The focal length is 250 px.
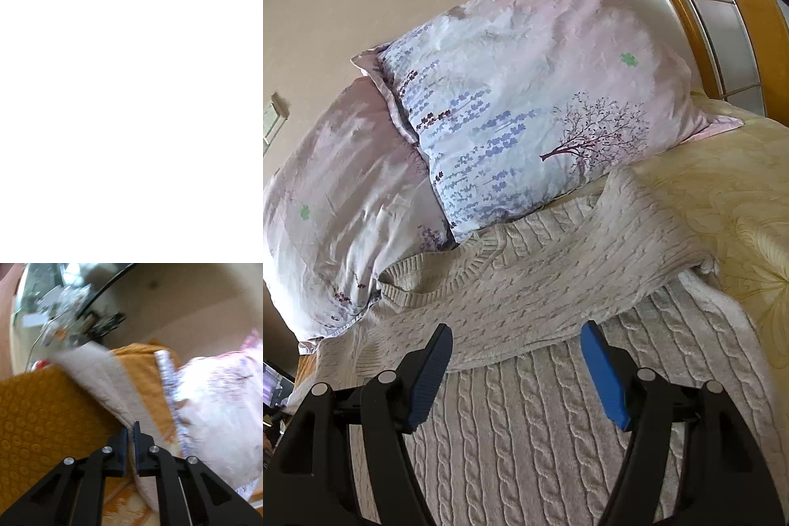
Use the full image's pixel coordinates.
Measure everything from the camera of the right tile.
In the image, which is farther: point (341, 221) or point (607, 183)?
point (341, 221)

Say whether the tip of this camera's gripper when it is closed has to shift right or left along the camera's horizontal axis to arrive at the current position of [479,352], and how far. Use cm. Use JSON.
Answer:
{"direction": "left", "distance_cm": 3.6}

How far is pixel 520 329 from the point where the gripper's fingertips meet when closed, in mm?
73

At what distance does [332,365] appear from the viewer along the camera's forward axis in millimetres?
297

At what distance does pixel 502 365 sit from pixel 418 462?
11.9 centimetres

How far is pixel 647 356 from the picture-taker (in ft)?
0.464

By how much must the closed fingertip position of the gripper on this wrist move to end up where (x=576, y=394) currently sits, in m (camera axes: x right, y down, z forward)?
(0.037, 0.047, 0.013)

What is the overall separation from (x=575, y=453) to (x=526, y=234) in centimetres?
22.3

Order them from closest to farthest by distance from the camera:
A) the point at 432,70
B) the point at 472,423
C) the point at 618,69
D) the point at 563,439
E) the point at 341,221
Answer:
the point at 563,439
the point at 472,423
the point at 618,69
the point at 432,70
the point at 341,221

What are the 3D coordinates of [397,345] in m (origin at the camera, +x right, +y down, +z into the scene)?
(-0.153, 0.100, 0.260)

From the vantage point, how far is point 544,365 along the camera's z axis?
16.8 centimetres

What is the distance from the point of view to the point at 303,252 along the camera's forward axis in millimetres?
289

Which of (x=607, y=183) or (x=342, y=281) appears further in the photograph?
(x=342, y=281)

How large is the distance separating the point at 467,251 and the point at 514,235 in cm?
7.4

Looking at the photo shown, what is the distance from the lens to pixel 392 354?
0.254 m

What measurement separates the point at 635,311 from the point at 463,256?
0.749 feet

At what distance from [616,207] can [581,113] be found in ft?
0.403

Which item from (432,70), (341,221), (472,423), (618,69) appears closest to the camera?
(472,423)

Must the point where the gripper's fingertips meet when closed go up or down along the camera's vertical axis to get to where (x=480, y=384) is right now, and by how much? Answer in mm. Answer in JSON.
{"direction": "down", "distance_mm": 60}

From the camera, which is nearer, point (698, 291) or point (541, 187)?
point (698, 291)

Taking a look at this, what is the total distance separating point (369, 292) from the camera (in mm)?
357

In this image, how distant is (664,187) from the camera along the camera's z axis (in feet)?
0.776

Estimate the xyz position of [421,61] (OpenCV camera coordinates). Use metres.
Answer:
(-0.149, -0.296, 0.252)

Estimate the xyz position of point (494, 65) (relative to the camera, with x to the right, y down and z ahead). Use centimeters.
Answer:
(-3.6, -24.2, 23.5)

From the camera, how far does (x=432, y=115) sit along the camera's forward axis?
0.899 ft

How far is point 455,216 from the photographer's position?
0.310m

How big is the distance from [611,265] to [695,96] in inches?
18.15
